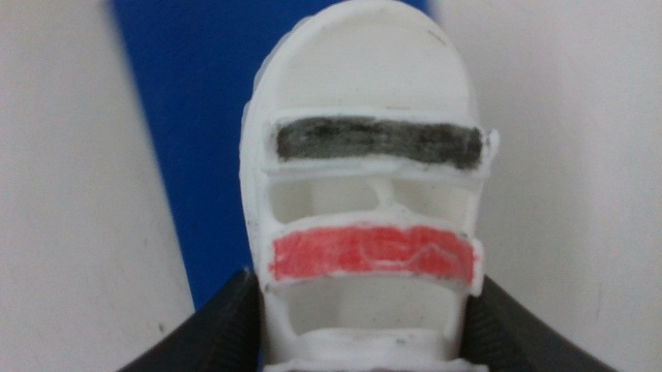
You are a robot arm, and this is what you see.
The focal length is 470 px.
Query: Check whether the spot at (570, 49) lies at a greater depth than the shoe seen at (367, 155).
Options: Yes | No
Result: Yes
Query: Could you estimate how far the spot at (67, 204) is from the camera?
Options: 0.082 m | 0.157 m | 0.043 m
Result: 0.157 m
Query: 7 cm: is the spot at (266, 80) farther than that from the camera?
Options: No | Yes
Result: Yes
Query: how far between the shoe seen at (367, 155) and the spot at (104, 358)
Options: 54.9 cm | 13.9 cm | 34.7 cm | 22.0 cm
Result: 13.9 cm
